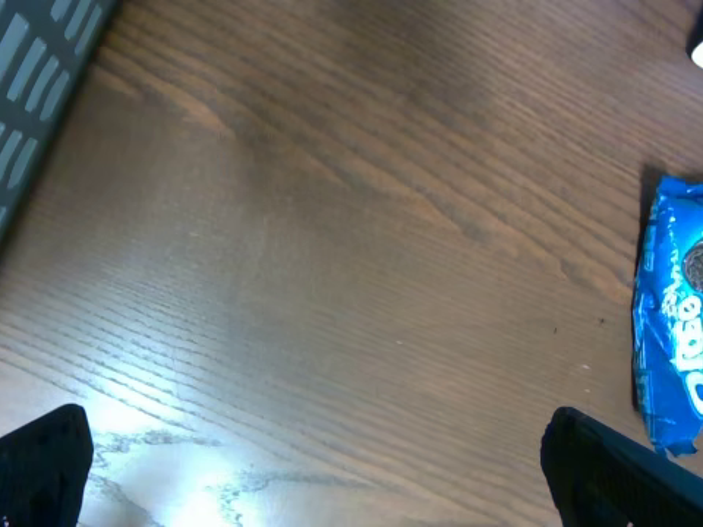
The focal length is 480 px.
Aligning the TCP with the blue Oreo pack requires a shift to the right.
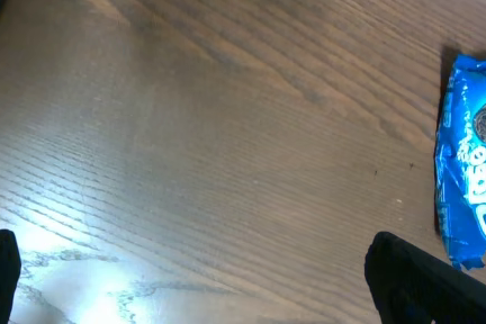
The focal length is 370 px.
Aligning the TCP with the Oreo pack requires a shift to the right.
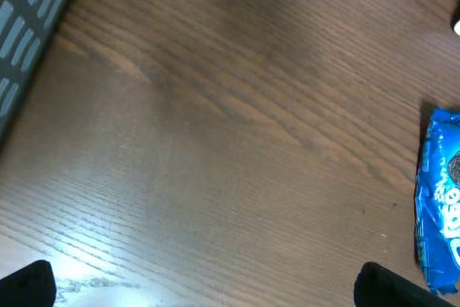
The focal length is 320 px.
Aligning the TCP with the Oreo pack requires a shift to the right.
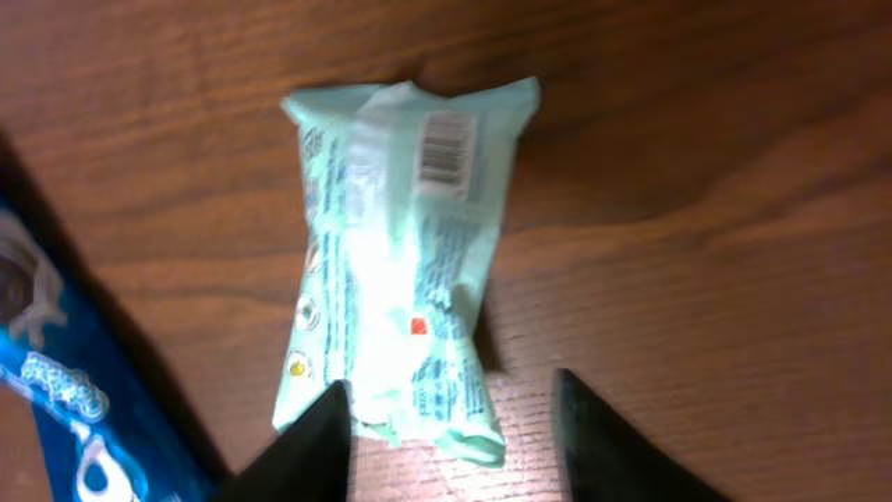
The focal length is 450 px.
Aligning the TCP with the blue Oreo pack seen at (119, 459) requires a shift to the left.
